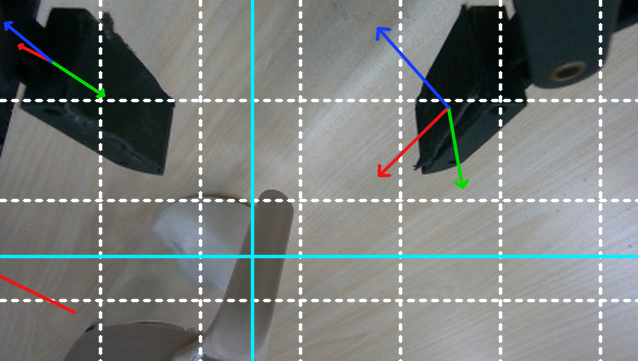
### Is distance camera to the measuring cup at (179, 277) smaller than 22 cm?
yes

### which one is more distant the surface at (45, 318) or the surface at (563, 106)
It would be the surface at (45, 318).

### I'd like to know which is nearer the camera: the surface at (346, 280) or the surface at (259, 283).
The surface at (259, 283) is nearer.

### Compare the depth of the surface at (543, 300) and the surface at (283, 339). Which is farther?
It's the surface at (283, 339).

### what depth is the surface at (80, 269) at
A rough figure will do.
Close to 23 cm.

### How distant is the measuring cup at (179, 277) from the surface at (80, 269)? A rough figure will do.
Just about 14 cm.

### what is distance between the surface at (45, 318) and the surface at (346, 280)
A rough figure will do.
The distance is about 26 cm.

